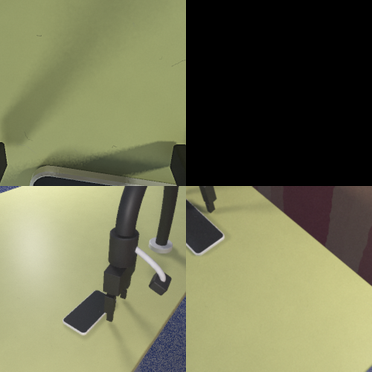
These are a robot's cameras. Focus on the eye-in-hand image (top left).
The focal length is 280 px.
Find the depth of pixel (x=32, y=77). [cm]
13.7 cm
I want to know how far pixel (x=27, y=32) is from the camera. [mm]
128 mm
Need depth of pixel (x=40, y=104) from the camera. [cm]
14.3 cm
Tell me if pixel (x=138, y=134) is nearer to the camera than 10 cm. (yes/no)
No
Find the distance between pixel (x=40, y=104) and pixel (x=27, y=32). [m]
0.037 m
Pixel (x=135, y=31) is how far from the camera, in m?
0.128 m
